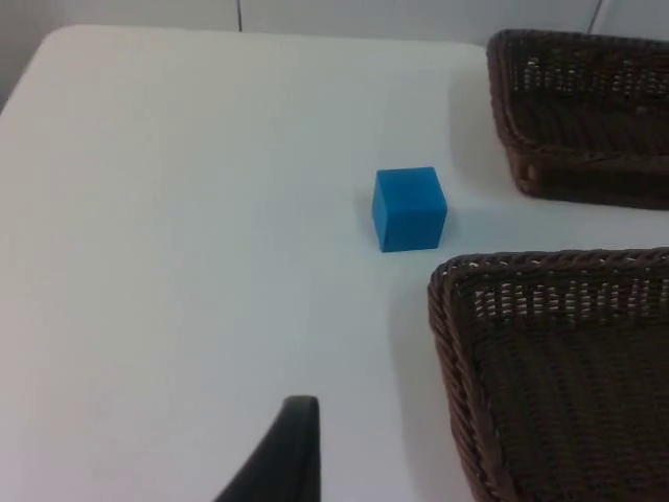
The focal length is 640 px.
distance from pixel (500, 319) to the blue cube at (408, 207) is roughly 111 millimeters
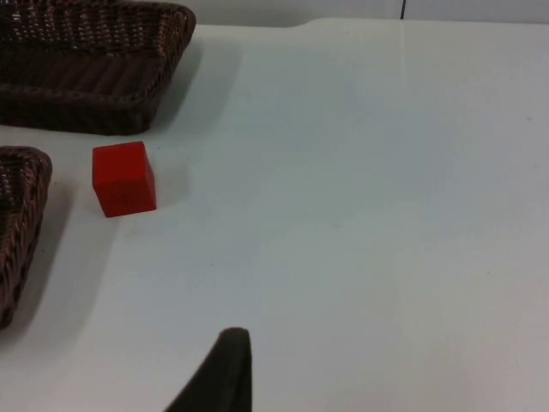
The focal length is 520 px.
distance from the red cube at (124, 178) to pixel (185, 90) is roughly 207 millimeters
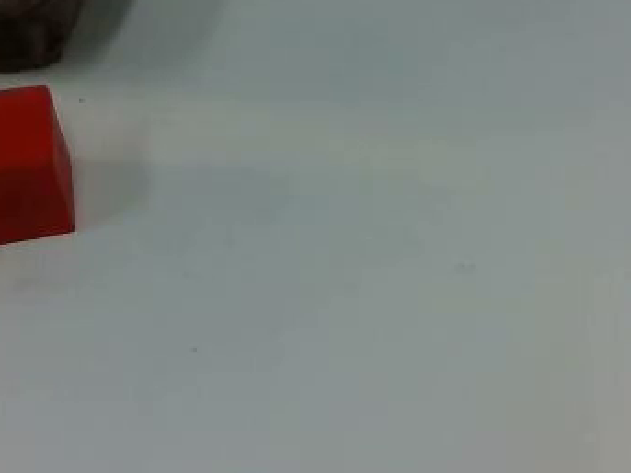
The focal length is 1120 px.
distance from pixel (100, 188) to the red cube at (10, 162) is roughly 65 millimeters
